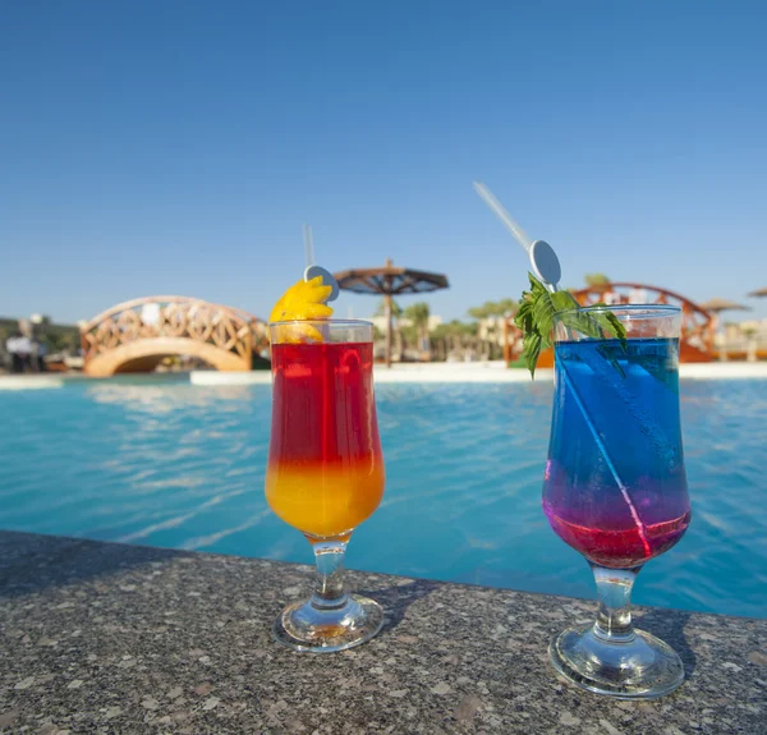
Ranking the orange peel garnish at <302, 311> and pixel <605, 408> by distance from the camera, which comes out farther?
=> orange peel garnish at <302, 311>
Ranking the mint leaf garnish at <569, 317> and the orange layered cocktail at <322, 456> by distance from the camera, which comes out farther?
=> orange layered cocktail
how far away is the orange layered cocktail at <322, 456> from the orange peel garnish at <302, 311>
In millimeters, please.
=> 86
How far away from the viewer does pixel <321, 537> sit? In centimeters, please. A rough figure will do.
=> 42
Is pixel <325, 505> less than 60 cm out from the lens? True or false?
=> True.
